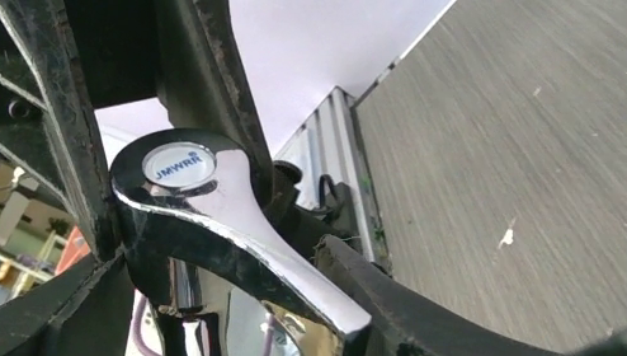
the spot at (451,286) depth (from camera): 405 millimetres
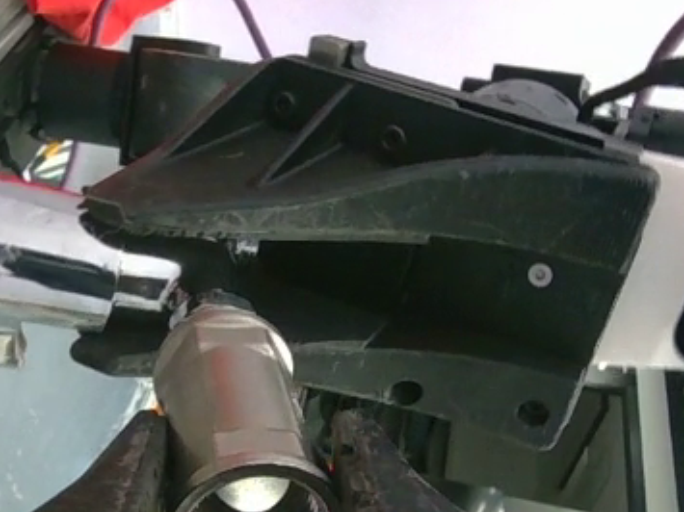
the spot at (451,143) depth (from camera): 205 millimetres
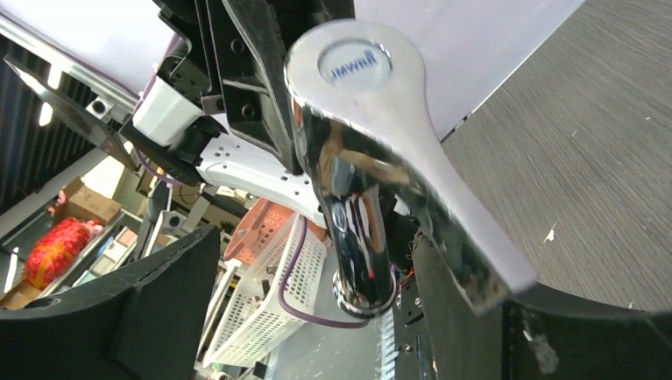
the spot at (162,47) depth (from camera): 708 millimetres
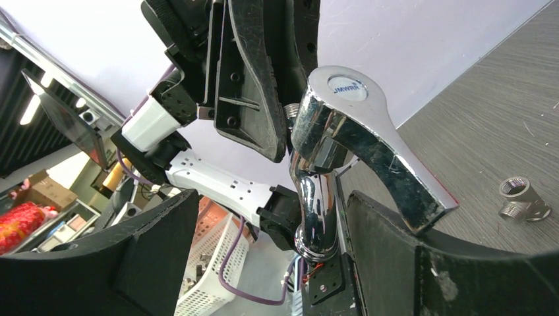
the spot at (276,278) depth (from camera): 600 millimetres
